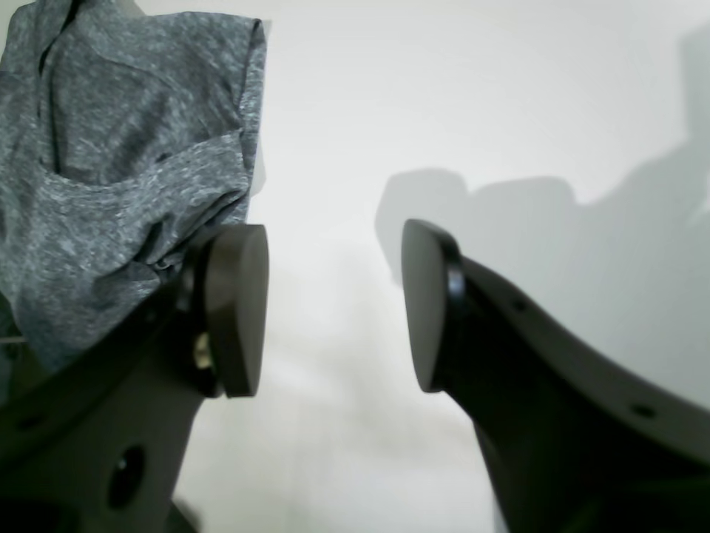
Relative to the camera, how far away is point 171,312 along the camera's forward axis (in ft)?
0.253

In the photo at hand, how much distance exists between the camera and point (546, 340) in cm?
6.9

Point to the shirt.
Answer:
(113, 147)

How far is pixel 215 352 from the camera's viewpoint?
0.084m

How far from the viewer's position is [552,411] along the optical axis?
0.062m

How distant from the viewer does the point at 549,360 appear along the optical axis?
0.064m

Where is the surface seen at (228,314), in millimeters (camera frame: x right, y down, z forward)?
(-26, 10, 81)

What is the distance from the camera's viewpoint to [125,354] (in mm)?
66

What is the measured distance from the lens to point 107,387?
0.194 ft

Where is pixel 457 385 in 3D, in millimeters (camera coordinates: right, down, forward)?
(22, 26, 89)

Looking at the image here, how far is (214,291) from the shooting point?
0.263ft
